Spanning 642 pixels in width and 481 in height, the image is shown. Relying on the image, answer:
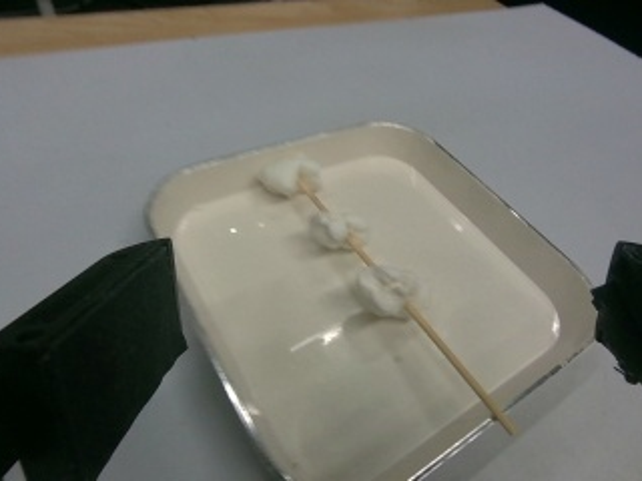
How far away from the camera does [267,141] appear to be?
0.25m

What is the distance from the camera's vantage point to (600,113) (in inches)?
12.62

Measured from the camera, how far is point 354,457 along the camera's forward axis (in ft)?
0.46

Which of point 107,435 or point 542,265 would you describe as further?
point 542,265

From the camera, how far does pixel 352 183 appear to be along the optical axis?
22.8 cm

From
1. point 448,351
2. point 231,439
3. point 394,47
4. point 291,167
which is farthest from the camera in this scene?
point 394,47

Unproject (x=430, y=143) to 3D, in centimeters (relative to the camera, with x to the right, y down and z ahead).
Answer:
(5.9, -5.2, 23.2)

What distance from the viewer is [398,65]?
326 mm

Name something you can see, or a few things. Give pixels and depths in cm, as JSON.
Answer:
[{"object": "thin wooden skewer", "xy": [448, 355], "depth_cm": 16.1}, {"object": "shallow white square tray", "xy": [482, 241], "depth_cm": 20.9}]

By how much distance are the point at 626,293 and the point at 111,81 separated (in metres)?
0.28

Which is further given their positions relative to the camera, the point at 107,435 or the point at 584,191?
the point at 584,191

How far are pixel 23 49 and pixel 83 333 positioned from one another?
1.107ft

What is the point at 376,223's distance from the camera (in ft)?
0.69

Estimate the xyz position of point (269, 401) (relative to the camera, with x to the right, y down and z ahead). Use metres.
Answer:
(-0.017, 0.055, 0.149)

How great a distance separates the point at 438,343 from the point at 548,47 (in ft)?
1.17

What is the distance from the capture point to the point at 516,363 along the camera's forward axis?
0.551 feet

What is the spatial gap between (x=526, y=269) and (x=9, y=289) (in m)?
0.21

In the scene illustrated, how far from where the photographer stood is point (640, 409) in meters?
0.16
